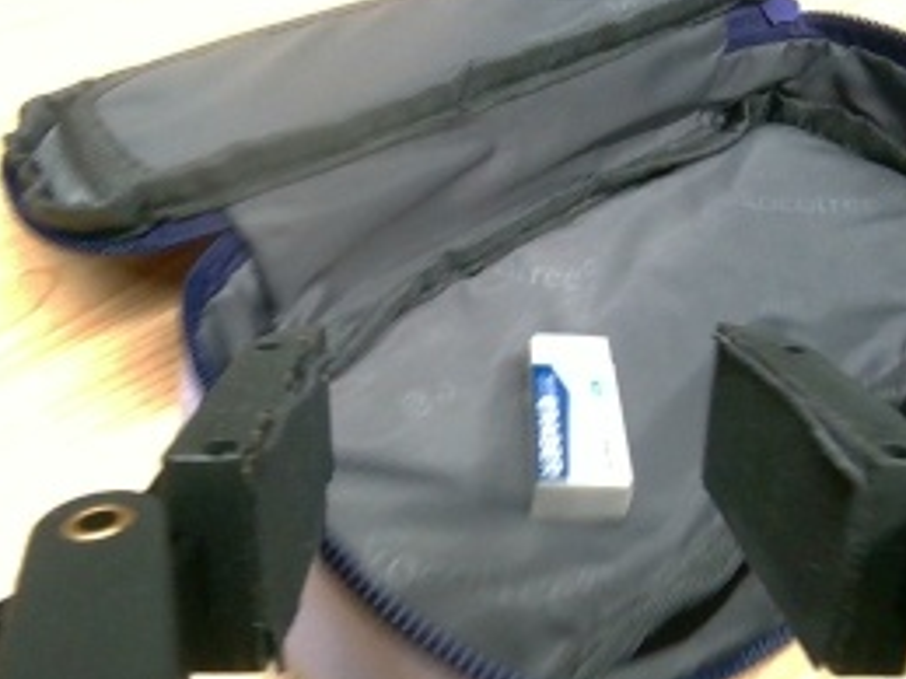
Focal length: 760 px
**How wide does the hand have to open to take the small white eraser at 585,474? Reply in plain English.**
From the image, the width of the small white eraser at 585,474 is estimated at 0.018 m.

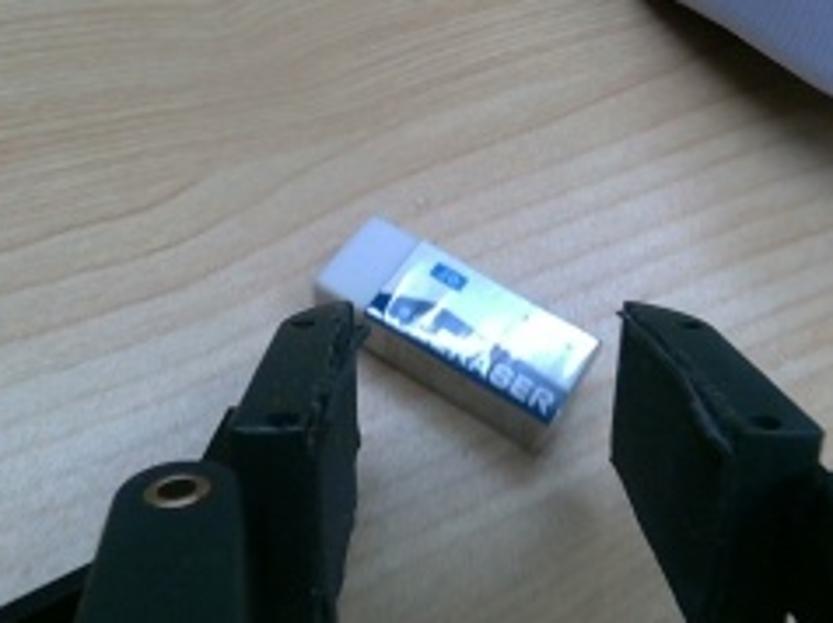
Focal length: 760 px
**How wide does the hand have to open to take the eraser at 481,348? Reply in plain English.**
From the image, the width of the eraser at 481,348 is estimated at 0.019 m.

